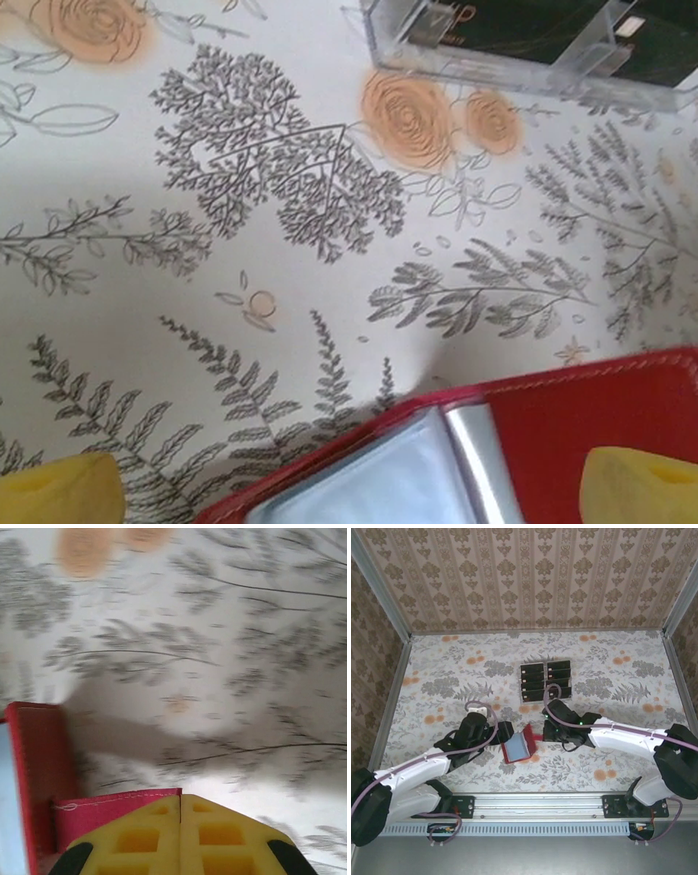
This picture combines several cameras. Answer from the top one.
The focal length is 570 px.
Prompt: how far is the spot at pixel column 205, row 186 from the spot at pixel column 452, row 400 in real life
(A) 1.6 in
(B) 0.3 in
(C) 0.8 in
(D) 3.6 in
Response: (D)

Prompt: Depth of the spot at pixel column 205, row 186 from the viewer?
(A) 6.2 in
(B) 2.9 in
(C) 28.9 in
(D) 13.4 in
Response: (A)

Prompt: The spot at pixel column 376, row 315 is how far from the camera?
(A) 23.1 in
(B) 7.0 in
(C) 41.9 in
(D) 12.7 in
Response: (B)

